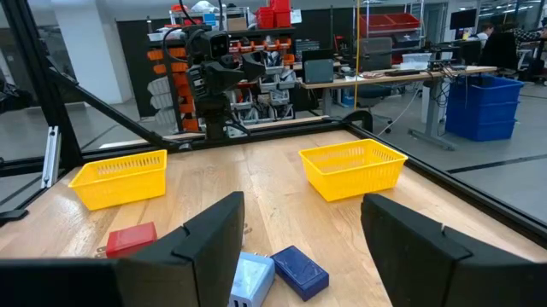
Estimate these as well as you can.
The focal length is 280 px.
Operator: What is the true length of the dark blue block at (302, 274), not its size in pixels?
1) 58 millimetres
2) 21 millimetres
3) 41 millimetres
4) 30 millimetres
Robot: 1
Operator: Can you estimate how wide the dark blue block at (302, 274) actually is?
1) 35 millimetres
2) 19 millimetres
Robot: 1
